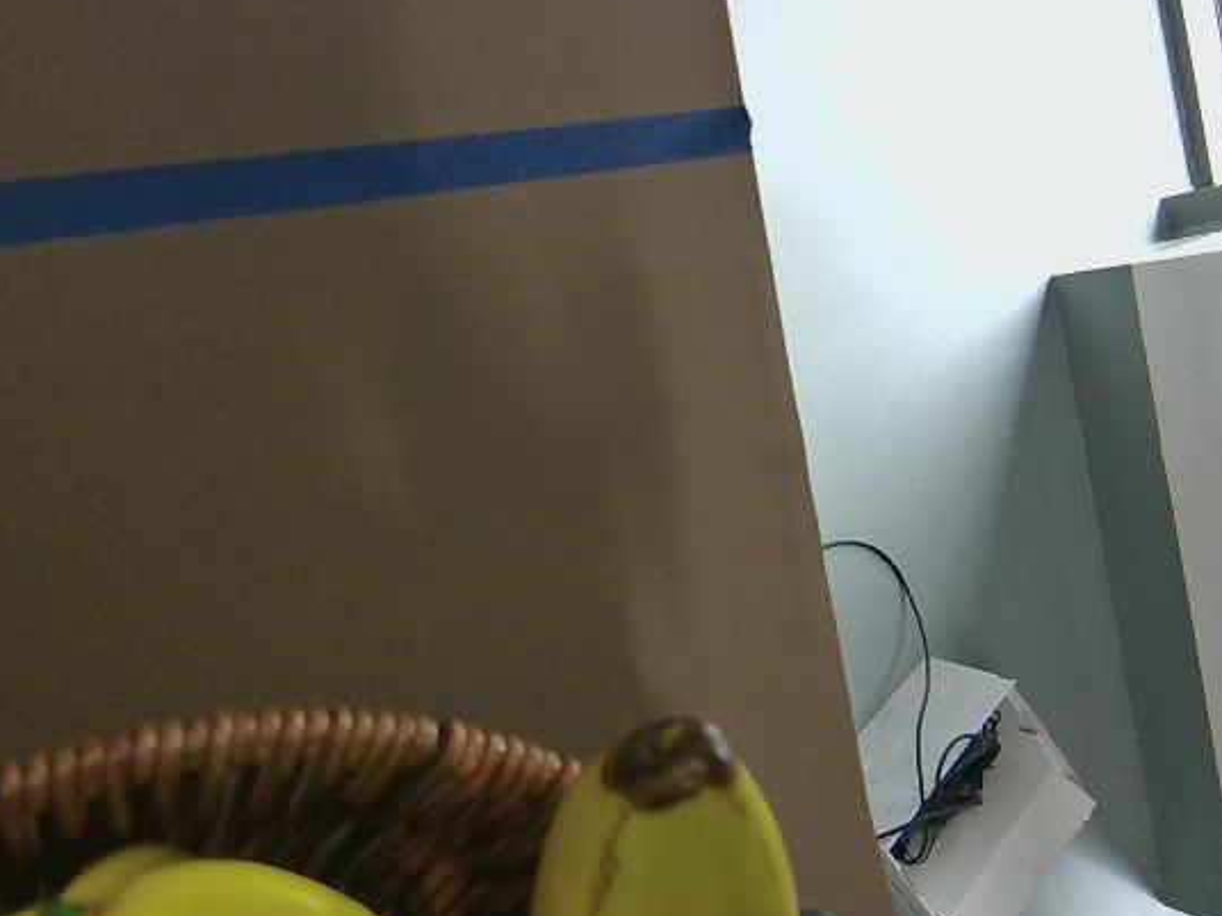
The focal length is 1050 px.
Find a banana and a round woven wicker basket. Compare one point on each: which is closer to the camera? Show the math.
Banana: at (662, 846), depth ≈ 12.3 cm
Round woven wicker basket: at (418, 812), depth ≈ 15.6 cm
Compare the depths: 12.3 < 15.6
Answer: banana
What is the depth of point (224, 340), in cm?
18.3
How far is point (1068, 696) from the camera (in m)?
1.254
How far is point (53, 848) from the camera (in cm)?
14.0
